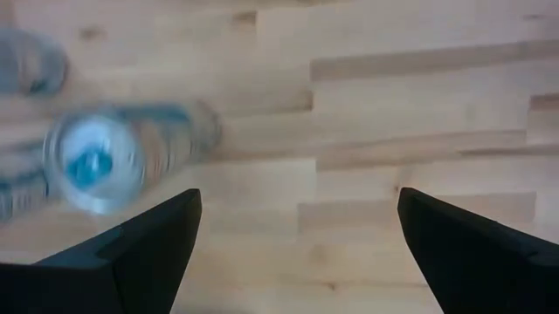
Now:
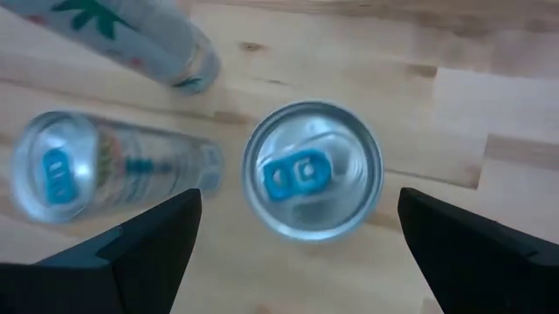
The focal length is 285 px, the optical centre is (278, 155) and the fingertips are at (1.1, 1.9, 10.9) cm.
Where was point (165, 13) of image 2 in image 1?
out of view
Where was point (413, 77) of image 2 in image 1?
[239, 25]
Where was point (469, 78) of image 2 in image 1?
[283, 14]
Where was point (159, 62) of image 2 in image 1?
out of view
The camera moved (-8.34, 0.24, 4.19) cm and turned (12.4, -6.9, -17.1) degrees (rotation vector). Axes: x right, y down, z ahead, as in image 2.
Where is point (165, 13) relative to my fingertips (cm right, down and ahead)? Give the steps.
Match in image 1: out of view, so can't triangulate
Depth by eye ~ 17.6 cm
Right of the camera ~ -7.1 cm
Down from the camera ~ -8.9 cm
Offset = (right, down, depth) - fingertips = (-7.1, -8.9, 17.6) - (1.1, 1.9, 10.9) = (-8.2, -10.8, 6.7) cm
Would the fingertips close on that exact spot? no
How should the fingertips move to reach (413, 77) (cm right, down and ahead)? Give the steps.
Match in image 1: (239, 25)
Lens distortion: small
With the camera's turn undone = (239, 25) rotated by (-12.4, 6.9, 17.1) degrees = (303, 93)
Parallax in x = 303 - 413 = -110 px
Pixels from centre = 303 - 278 = 25 px
Depth = (focal length * move right - pixels from centre * move ahead) / parallax = (285 * (-8.34) - 25 * 4.19) / (-110) = (-2376.9 - 104.75) / (-110) = -2481.65 / (-110) = 22.6 cm
Right of the camera = (x - centre x) * depth / focal length = (413 - 278) * 22.6 / 285 = 10.7 cm
Down from the camera = (y - centre y) * depth / focal length = (77 - 155) * 22.6 / 285 = -6.2 cm
Offset = (right, down, depth) - fingertips = (10.7, -6.2, 22.6) - (1.1, 1.9, 10.9) = (9.6, -8.1, 11.7) cm
Would the fingertips close on that exact spot? no
